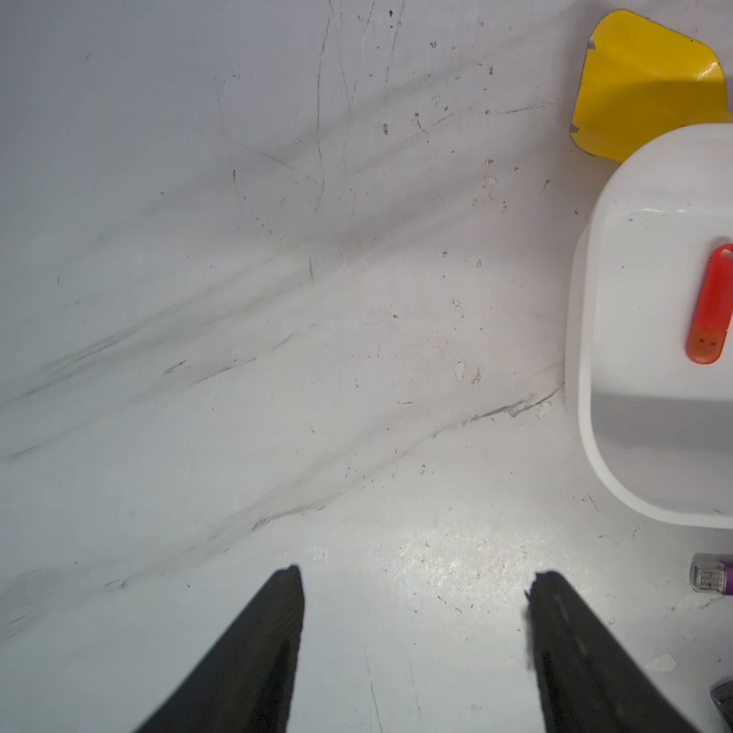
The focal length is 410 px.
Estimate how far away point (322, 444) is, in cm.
26.0
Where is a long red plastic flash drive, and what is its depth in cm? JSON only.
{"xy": [716, 305], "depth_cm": 23.4}
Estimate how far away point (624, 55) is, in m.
0.22
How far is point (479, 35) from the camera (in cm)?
24.3
